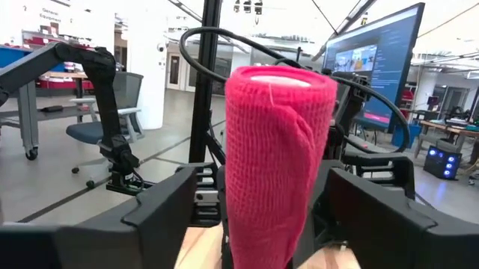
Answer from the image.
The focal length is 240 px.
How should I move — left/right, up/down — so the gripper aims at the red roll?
right 1 mm, up 41 mm
